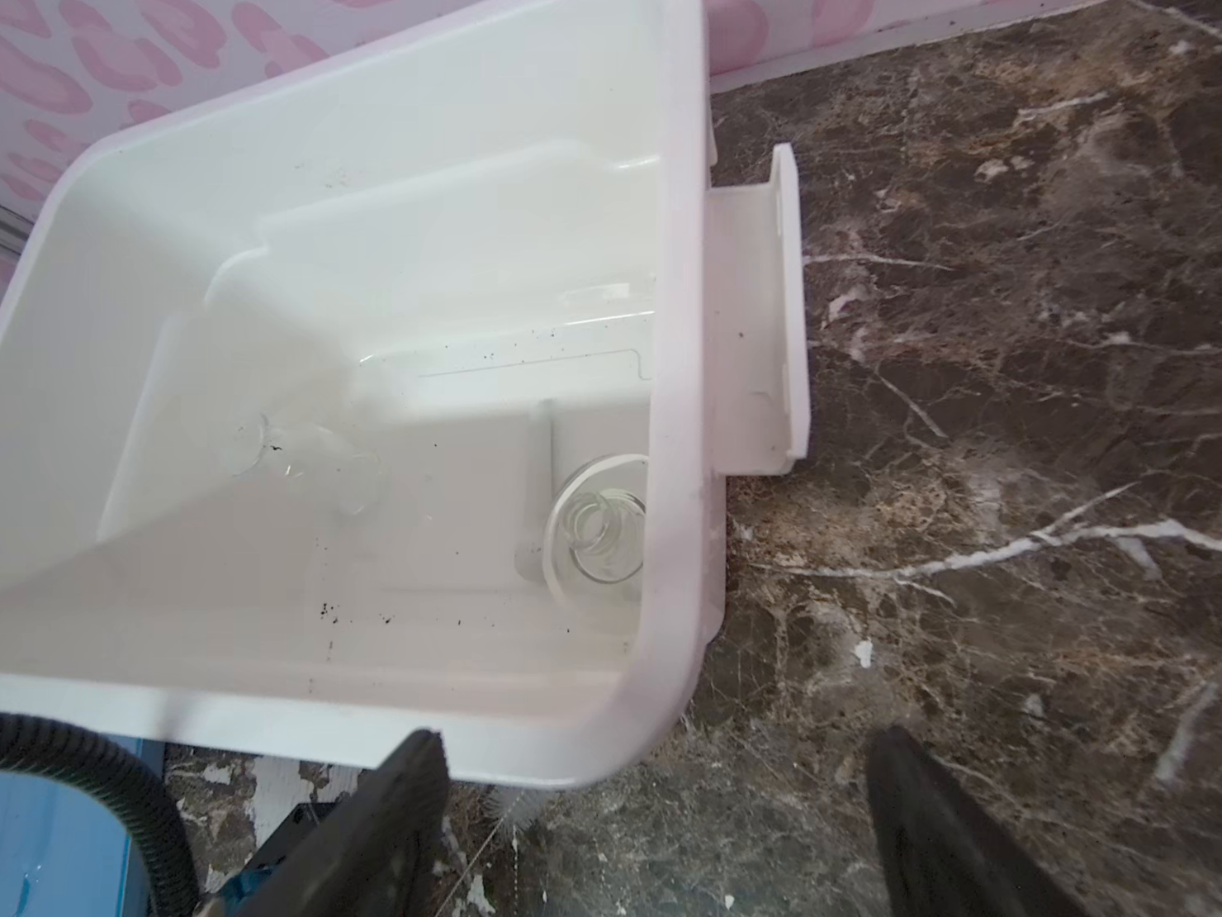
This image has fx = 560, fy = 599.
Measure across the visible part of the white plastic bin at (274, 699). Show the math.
Physical size: about 23.1 cm
Opposite edges: (306, 759), (401, 33)
Size in pixels = sqrt((401 - 306)^2 + (759 - 33)^2) = 732 px
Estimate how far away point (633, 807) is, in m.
0.27
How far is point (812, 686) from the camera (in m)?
0.26
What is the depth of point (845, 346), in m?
0.30
